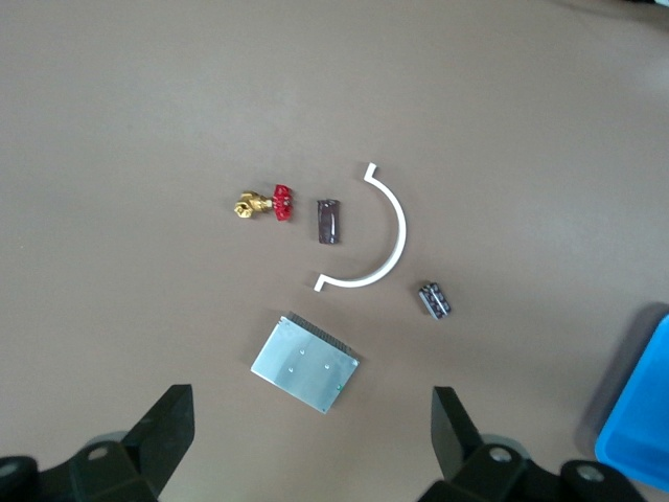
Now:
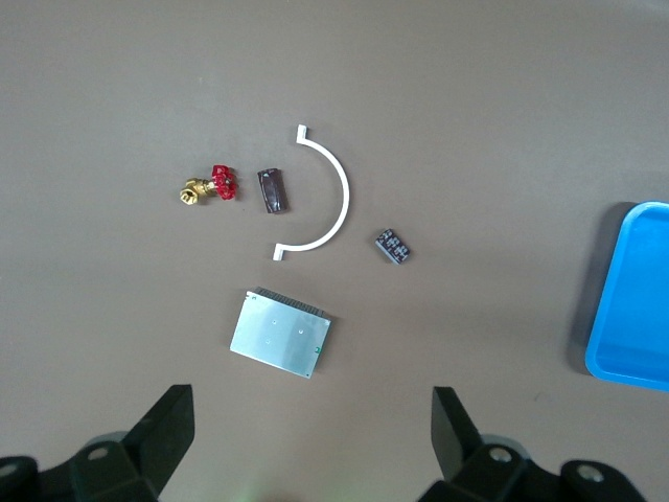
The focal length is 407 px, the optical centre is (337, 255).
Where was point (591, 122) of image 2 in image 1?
[649, 221]
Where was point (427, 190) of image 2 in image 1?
[479, 252]
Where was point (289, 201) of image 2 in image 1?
[341, 234]
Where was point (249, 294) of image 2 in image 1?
[282, 319]
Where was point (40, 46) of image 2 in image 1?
[121, 24]
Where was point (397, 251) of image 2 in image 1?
[440, 307]
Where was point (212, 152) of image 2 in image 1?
[274, 168]
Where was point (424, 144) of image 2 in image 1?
[487, 208]
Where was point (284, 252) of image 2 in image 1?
[325, 284]
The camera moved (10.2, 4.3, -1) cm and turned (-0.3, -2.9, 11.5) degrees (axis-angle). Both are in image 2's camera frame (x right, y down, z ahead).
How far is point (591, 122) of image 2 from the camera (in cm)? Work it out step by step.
Same point in image 1: (649, 221)
Lens distortion: small
Corrected for the turn = (649, 221) rotated by (0.3, 2.9, -11.5) degrees = (669, 151)
Shift in x = 669 - 591 = 78 px
Pixels from centre = 669 - 337 = 332 px
Depth = (focal length · move right - pixels from centre · move ahead) / shift = (407 · 10.2 - 332 · (-1)) / 78 = (4151.4 - (-332)) / 78 = 4483.4 / 78 = 57.5 cm
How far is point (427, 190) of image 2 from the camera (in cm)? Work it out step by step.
Same point in image 1: (479, 252)
Lens distortion: small
Corrected for the turn = (479, 252) rotated by (0.3, 2.9, -11.5) degrees = (499, 219)
Shift in x = 499 - 427 = 72 px
Pixels from centre = 499 - 337 = 162 px
Depth = (focal length · move right - pixels from centre · move ahead) / shift = (407 · 10.2 - 162 · (-1)) / 72 = (4151.4 - (-162)) / 72 = 4313.4 / 72 = 59.9 cm
